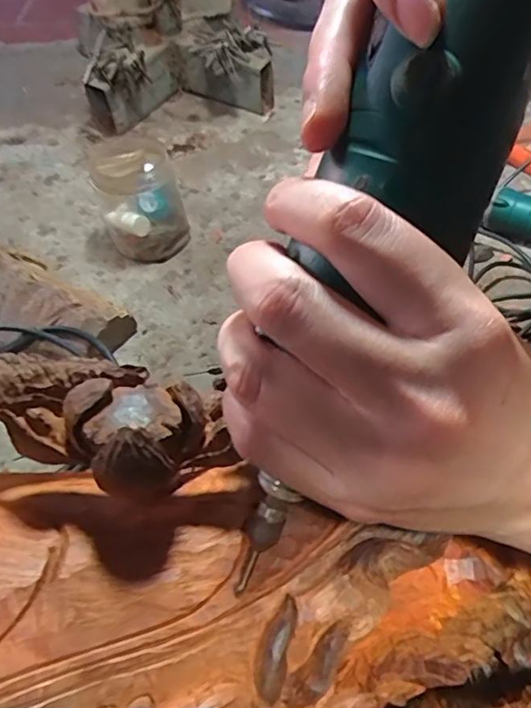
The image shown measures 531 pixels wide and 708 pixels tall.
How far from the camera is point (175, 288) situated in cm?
70.7

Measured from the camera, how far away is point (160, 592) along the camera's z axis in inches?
7.44

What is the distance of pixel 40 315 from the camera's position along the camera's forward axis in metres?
0.632

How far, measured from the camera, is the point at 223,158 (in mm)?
916

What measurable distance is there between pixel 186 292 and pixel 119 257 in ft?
0.381

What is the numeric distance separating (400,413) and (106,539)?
0.120 metres

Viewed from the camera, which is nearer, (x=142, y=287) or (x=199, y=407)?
(x=199, y=407)

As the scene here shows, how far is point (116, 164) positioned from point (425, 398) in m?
0.652

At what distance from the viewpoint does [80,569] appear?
0.187m

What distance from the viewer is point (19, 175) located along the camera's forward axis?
0.896 meters

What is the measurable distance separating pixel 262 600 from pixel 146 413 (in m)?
0.075

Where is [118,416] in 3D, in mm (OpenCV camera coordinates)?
(-47, 21, 192)

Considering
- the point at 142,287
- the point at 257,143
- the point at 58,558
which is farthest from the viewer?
the point at 257,143

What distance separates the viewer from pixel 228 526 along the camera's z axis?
210 millimetres

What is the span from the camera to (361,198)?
133 millimetres

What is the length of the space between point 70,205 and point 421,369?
31.99 inches

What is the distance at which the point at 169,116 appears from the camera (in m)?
1.007

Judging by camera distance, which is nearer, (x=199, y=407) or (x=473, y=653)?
(x=199, y=407)

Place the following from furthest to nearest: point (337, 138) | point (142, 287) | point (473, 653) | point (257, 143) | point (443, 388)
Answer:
1. point (257, 143)
2. point (142, 287)
3. point (473, 653)
4. point (337, 138)
5. point (443, 388)

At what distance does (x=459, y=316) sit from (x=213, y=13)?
3.548 feet

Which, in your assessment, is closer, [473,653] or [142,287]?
[473,653]

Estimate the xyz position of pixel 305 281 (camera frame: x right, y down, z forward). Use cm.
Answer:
(1.0, -1.8, 13.6)

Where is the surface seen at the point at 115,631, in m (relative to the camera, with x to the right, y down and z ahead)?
(-0.045, 0.087, 0.181)
